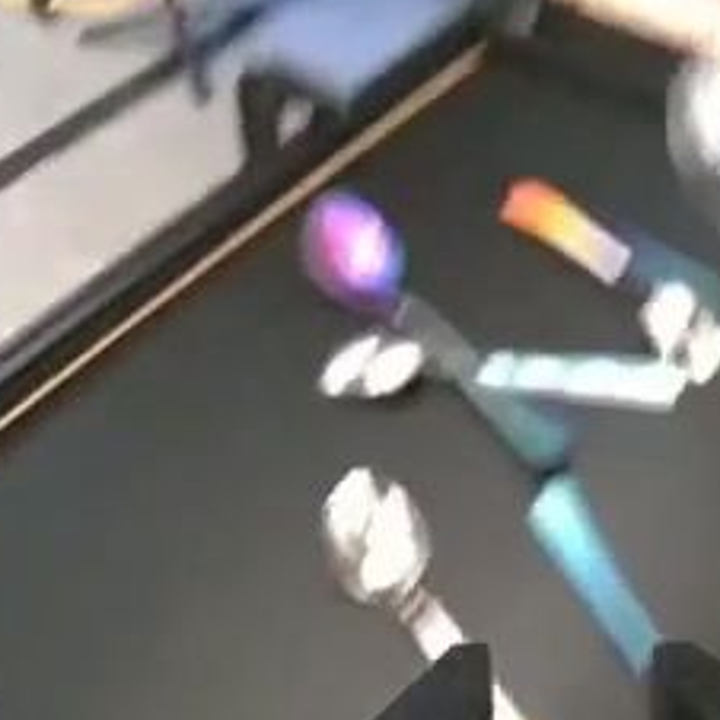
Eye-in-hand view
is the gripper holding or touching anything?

it's hard to tell, but the handles of a silver spoon and a teal utensil reach down to the gripper's fingers.

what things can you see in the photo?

shiny spoons and other utensils, a dark tabletop, a blue chair, black gripper fingers

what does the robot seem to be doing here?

picking up or sorting cutlery

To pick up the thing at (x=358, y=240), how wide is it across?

Around 54 millimetres

